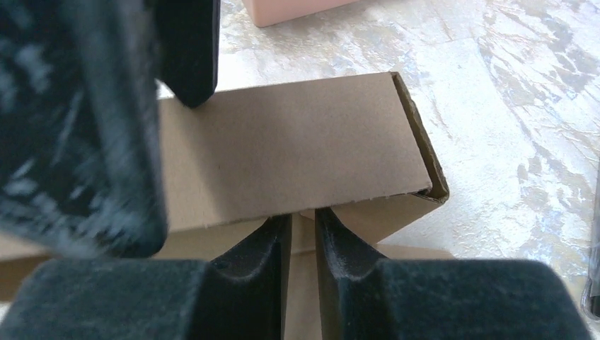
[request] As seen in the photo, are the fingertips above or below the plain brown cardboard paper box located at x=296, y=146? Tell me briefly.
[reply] The fingertips appear below the plain brown cardboard paper box located at x=296, y=146 in the photo.
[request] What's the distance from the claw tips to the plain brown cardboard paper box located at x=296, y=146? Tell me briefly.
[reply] It's 5 cm.
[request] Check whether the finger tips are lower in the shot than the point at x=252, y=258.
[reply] No.
